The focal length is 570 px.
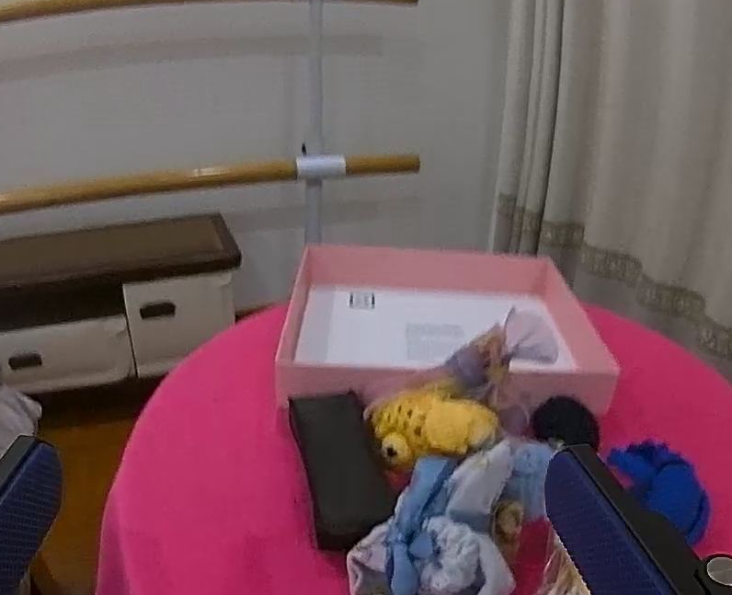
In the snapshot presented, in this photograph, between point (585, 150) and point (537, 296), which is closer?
point (537, 296)

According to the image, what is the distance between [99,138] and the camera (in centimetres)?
166.0

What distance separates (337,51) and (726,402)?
1.715 metres

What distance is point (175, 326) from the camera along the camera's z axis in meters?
1.710

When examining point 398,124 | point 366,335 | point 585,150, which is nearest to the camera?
point 366,335

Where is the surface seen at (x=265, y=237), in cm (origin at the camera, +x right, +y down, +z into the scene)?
(-35.9, -21.4, 203.6)

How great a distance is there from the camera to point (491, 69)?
209.9 centimetres

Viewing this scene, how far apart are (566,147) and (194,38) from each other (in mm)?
1229

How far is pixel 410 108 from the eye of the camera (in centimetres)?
205.6

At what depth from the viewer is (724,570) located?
2.79 inches

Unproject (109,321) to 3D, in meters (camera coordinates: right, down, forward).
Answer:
(-0.763, 0.075, 1.603)

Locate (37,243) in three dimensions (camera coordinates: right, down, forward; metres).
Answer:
(-0.973, -0.159, 1.509)

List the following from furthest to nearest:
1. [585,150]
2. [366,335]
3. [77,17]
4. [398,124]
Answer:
[398,124], [585,150], [77,17], [366,335]

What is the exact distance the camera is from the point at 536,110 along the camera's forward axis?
1.790m

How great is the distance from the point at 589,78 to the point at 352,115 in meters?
0.834

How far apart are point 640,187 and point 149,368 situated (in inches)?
63.41

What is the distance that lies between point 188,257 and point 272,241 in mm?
527

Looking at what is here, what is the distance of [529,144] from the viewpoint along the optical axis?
72.99 inches

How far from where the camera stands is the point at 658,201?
141.1 centimetres

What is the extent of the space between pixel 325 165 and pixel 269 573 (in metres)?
1.491

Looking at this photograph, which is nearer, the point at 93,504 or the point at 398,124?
the point at 93,504

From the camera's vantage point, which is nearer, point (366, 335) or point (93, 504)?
point (366, 335)

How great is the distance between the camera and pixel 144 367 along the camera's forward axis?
1725mm
